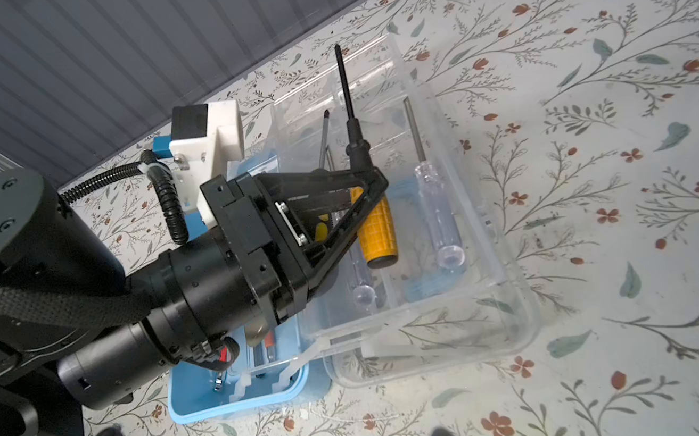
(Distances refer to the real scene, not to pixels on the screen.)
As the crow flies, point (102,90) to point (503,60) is twenty-eight inches.
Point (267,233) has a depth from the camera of seven inches.
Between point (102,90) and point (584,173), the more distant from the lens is point (102,90).
